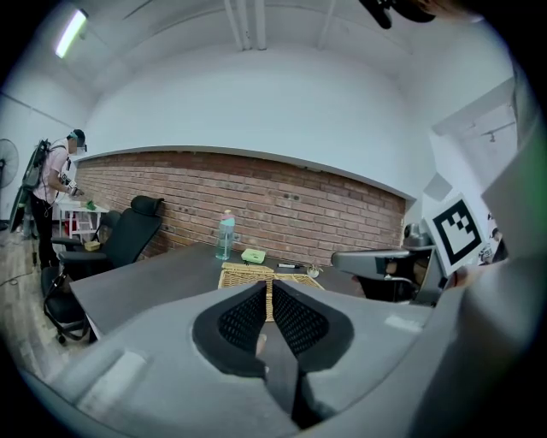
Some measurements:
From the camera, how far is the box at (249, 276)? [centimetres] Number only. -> 39.9
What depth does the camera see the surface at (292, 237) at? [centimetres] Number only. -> 90.4
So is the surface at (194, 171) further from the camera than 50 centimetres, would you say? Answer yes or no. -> yes
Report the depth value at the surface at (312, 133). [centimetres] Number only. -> 77.0
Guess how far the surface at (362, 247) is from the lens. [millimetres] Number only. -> 907
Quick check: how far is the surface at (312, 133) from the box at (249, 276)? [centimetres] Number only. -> 92.2
